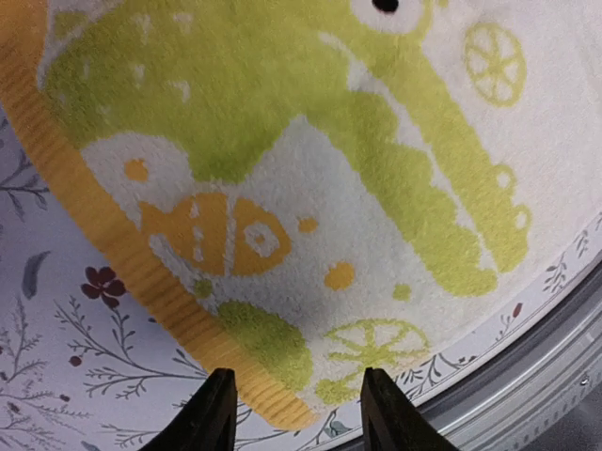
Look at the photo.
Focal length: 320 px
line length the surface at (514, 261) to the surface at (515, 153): 0.050 m
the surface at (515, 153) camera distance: 0.109 m
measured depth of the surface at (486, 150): 0.107 m
